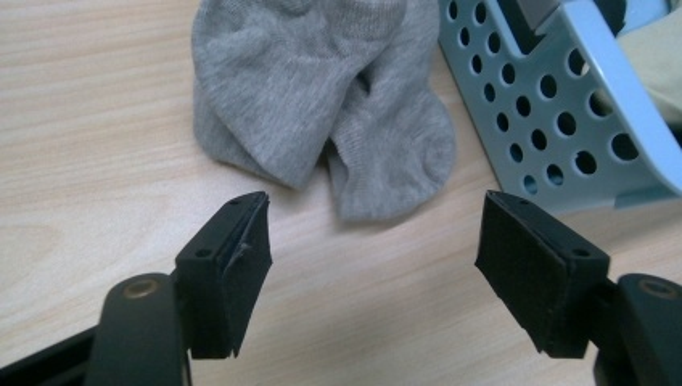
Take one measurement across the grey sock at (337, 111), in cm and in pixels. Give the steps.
True size ≈ 11.4 cm
Edge pixels: (193, 111), (447, 111)
Size in pixels = 447 - 193 = 254 px
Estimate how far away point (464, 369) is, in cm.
15.1
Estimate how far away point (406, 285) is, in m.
0.156
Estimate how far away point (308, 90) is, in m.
0.128
